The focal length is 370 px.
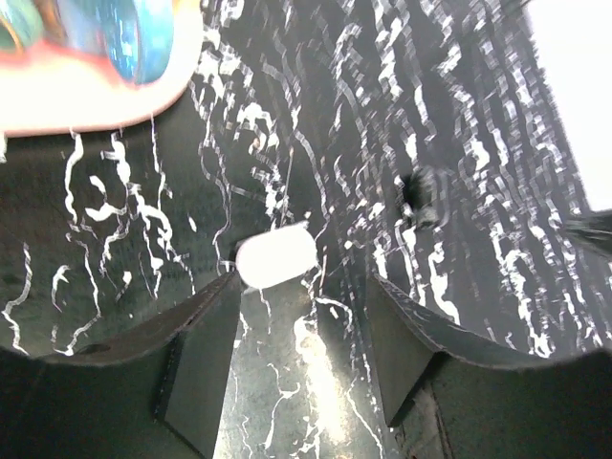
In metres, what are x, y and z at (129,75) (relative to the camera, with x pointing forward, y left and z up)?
(0.221, 0.106, 0.094)

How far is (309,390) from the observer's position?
0.975 feet

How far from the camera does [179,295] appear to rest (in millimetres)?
266

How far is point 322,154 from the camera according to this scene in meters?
0.358

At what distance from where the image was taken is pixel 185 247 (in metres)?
0.275

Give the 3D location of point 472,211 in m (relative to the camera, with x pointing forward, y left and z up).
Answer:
(0.452, -0.201, 0.026)

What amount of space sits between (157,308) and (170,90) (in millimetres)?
157

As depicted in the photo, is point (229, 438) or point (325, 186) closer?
point (229, 438)

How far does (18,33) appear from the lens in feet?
0.576

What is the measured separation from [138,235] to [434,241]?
0.972 ft

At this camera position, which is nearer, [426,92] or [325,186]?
[325,186]

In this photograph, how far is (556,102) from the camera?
2.081ft

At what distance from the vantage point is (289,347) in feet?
0.975

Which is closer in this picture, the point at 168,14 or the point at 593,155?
the point at 168,14

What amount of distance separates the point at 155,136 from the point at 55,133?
6.4 cm

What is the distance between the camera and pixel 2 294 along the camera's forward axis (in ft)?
0.713

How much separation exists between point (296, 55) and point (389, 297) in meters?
0.326

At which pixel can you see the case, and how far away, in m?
(275, 256), 0.288 m
